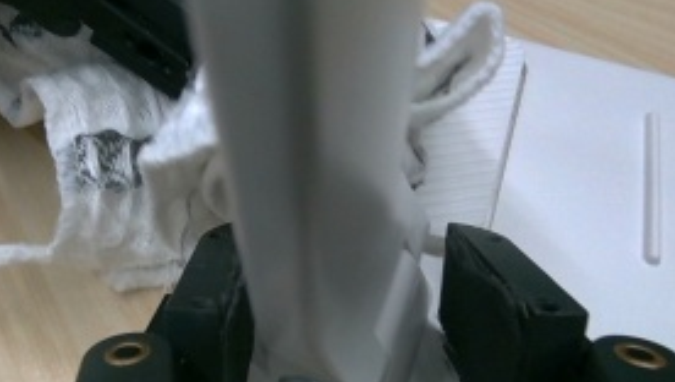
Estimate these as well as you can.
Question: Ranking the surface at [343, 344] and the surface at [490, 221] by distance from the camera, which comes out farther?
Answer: the surface at [490, 221]

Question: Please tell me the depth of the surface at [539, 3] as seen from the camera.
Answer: 0.230 m

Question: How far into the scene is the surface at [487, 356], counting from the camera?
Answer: 0.078 m

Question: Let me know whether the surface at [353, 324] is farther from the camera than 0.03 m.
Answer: yes

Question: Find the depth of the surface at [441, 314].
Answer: 0.096 m

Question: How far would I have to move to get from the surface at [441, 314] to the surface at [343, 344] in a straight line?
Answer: 0.036 m

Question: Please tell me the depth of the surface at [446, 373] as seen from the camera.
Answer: 0.099 m

